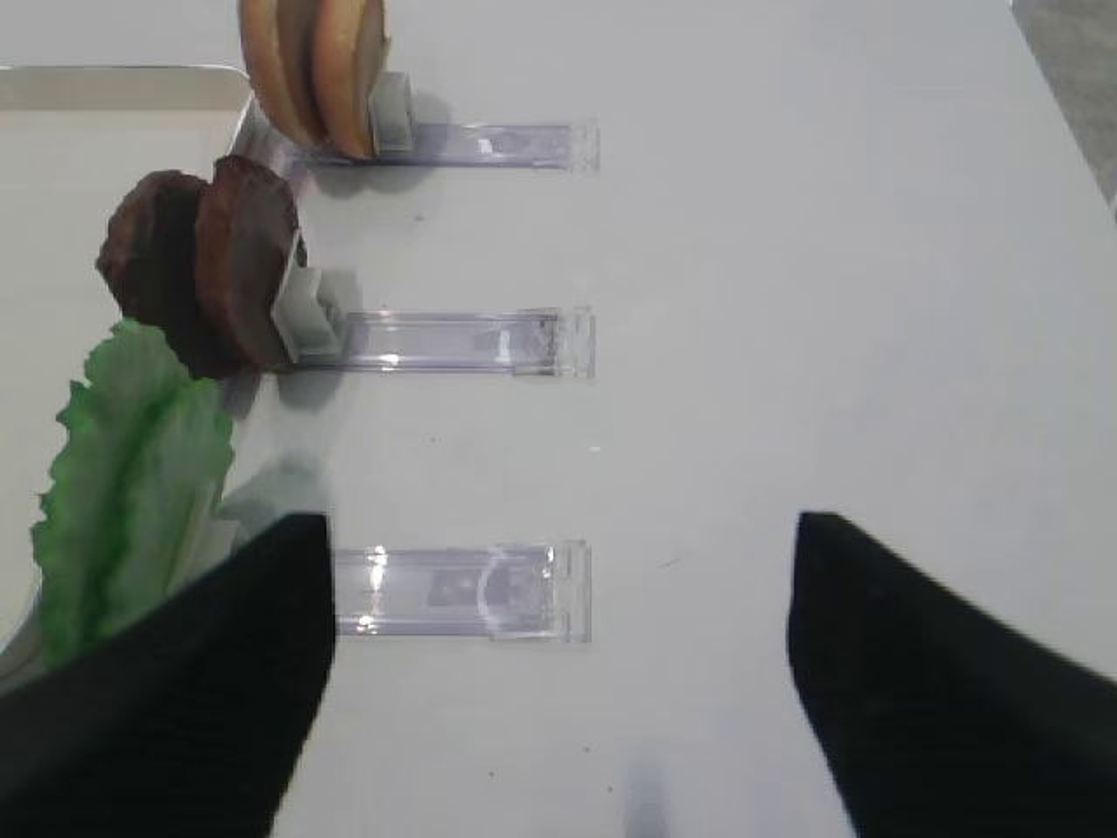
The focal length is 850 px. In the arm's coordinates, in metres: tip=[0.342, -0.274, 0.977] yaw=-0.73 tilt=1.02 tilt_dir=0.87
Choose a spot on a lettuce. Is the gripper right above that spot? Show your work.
Lettuce: pixel (131, 472)
Going straight down, the gripper lands at: (580, 822)
Gap right in the picture ≈ -0.124 m
Gap up in the picture ≈ 0.073 m
Picture right, in the arm's axes = (cos(yaw), sin(yaw)) = (cos(-0.73), sin(-0.73)) = (0.745, -0.667)
Picture up, in the arm's axes = (-sin(yaw), cos(yaw)) = (0.667, 0.745)
Move = gap right · picture right + gap up · picture up = -0.124 · (0.745, -0.667) + 0.073 · (0.667, 0.745) = (-0.044, 0.137) m
Goal = tip + move = (0.342, -0.274) + (-0.044, 0.137) = (0.298, -0.137) m
Length of the move = √((-0.044)² + 0.137²) = 0.144 m
Lined up (within 0.02 m)? 0.144 ≥ 0.02, so no
